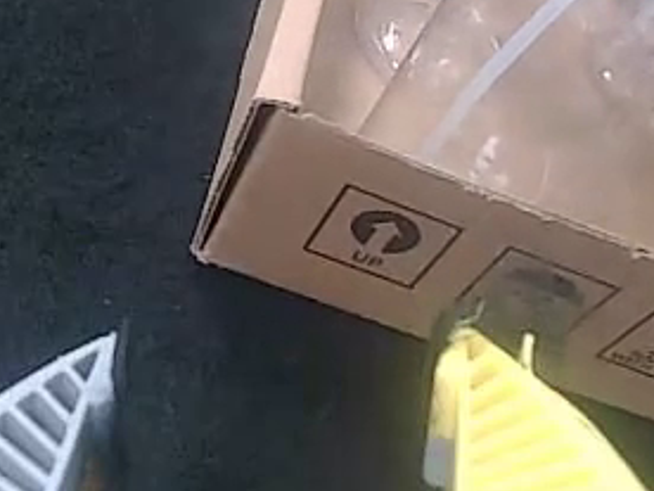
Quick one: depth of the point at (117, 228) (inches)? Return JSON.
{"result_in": 8.3}
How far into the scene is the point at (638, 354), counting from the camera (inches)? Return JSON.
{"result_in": 8.5}
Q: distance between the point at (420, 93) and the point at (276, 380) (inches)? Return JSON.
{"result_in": 3.3}
